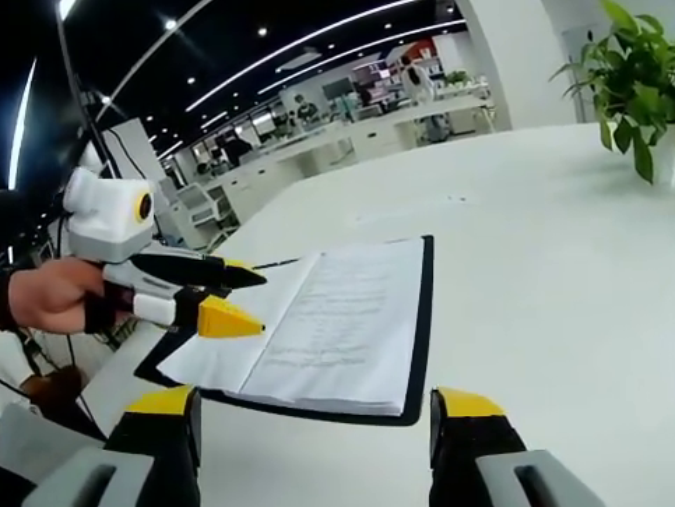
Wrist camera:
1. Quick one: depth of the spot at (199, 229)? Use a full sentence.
From the lens, the spot at (199, 229) is about 342.4 cm away.
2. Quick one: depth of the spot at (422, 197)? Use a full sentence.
From the lens, the spot at (422, 197) is about 62.0 cm away.
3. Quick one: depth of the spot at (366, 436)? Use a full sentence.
From the lens, the spot at (366, 436) is about 21.6 cm away.
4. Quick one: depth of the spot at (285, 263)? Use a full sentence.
From the lens, the spot at (285, 263) is about 57.5 cm away.
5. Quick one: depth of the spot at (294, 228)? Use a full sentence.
From the lens, the spot at (294, 228) is about 74.9 cm away.
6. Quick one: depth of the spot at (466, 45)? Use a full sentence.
From the lens, the spot at (466, 45) is about 521.9 cm away.
